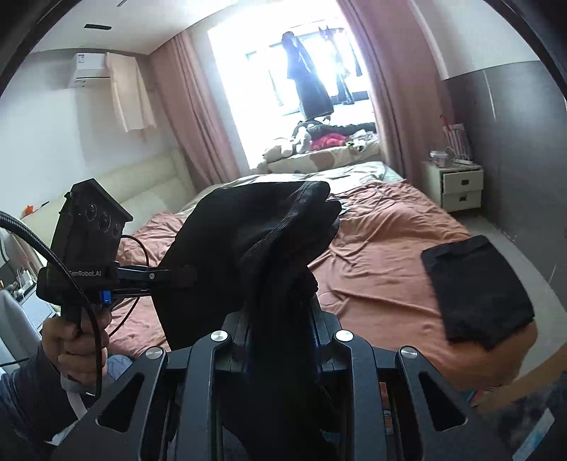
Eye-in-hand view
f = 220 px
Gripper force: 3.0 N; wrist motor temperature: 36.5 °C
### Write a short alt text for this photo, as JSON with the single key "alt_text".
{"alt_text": "A hand-held gripper holds up a piece of black fabric in a bedroom with a bed and a bright window."}

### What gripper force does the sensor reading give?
3.0 N

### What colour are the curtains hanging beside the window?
The curtains are a dusty pink.

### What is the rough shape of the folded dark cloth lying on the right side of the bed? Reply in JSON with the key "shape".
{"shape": "square"}

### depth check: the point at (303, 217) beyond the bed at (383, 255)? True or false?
False.

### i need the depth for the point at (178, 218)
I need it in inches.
50.1 inches.

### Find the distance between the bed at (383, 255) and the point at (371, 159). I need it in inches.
52.7 inches.

